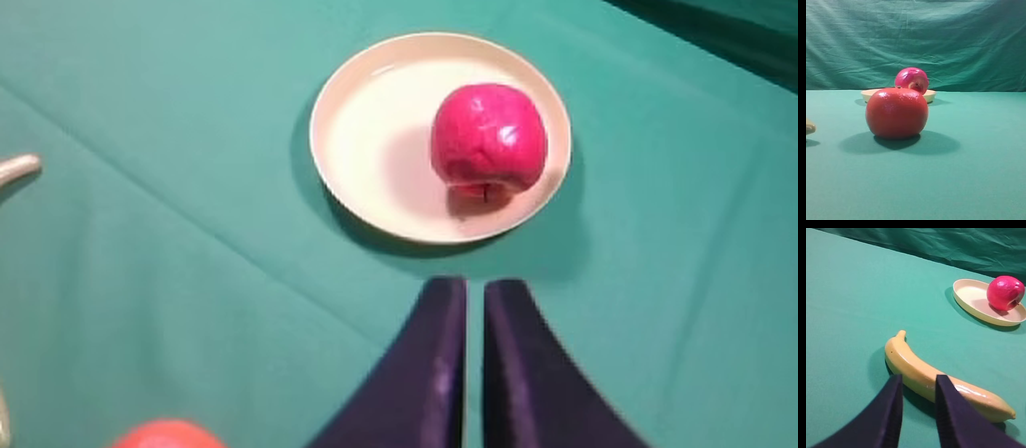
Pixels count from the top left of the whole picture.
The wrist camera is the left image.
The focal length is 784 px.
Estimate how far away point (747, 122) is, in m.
0.610
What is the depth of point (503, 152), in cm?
47.6
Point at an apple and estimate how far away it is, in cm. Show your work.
Location: (488, 141)
Edges: (431, 142), (547, 142)
Apparent span = 547 - 431 = 116 px
Physical span ~ 7.3 cm
Distance = focal length * physical span / apparent span = 784 * 7.3 / 116 = 49.3 cm
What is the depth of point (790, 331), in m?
0.510
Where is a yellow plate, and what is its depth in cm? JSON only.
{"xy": [367, 119], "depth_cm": 56.6}
